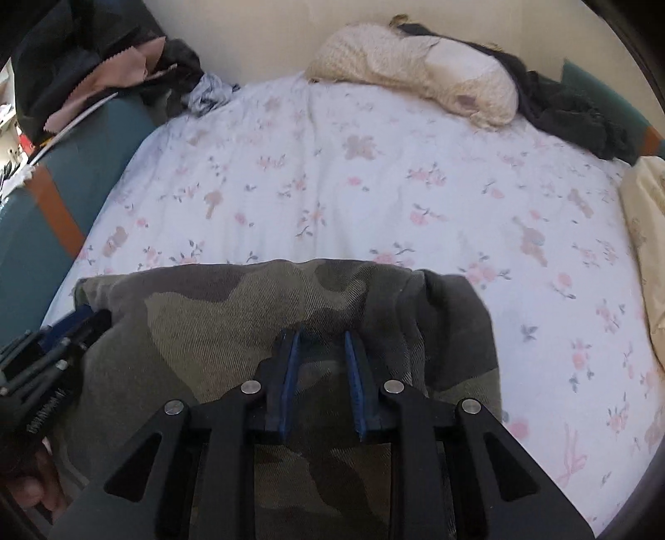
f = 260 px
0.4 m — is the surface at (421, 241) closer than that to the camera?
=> Yes.
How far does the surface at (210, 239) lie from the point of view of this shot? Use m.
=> The surface at (210, 239) sits about 0.28 m away.
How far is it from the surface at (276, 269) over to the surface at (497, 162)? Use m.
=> I get 0.38 m.
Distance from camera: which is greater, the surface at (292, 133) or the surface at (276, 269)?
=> The surface at (292, 133) is further.
